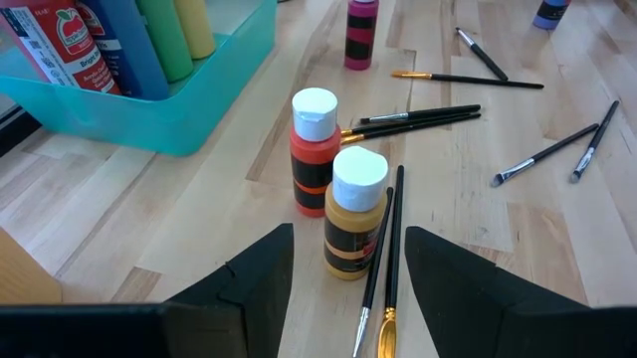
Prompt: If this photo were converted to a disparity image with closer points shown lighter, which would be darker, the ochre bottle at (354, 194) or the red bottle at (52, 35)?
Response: The red bottle.

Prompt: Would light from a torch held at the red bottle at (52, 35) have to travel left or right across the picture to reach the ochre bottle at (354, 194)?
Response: Right.

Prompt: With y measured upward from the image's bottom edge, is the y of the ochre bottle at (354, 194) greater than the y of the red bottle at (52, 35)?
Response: No.

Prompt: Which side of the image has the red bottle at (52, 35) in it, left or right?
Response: Left.

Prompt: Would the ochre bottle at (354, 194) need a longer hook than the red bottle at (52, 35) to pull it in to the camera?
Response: No.

